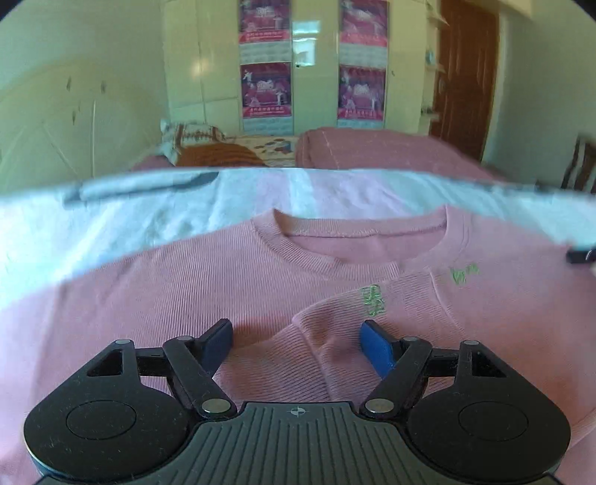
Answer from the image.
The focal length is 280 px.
<question>Quick one: depth of the pink knit sweater at pixel (209, 299), in metres? Reply in plain English.</question>
<answer>In this image, the depth of the pink knit sweater at pixel (209, 299) is roughly 0.164 m.</answer>
<question>In terms of depth, which comes first from the camera: pixel (104, 120) or the brown door at pixel (465, 75)? Reply in plain English.</question>
<answer>Of the two, pixel (104, 120) and the brown door at pixel (465, 75), the one nearest the camera is pixel (104, 120).</answer>
<question>Can you see whether pixel (472, 346) or pixel (145, 147) is farther from the camera? Reply in plain English.</question>
<answer>Seen from the camera, of pixel (472, 346) and pixel (145, 147) the further one is pixel (145, 147).</answer>
<question>How far is pixel (440, 237) from where the picture was taken, in metres? Reply in plain English.</question>
<answer>Seen from the camera, pixel (440, 237) lies at a depth of 0.217 m.</answer>
<question>distance camera pixel (177, 174)
Use metres. Reply in plain English.</question>
<answer>The image puts pixel (177, 174) at a depth of 0.330 m.</answer>
<question>Report the depth value at pixel (237, 137). Use metres. Reply in plain English.</question>
<answer>Pixel (237, 137) is at a depth of 1.651 m.</answer>
<question>Tell me the distance between the camera and pixel (314, 112). Use metres. Reply in plain English.</question>
<answer>Pixel (314, 112) sits 2.020 m from the camera.</answer>
<question>Distance, the brown door at pixel (465, 75) to the pink knit sweater at pixel (209, 299), in metres? Reply in plain English.</question>
<answer>The direct distance between the brown door at pixel (465, 75) and the pink knit sweater at pixel (209, 299) works out to 3.377 m.</answer>
